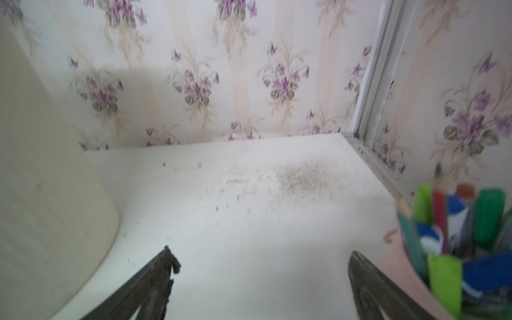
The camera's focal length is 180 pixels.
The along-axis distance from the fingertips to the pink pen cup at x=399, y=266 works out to 0.7 inches.
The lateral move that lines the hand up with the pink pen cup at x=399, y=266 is 3.7 inches right.
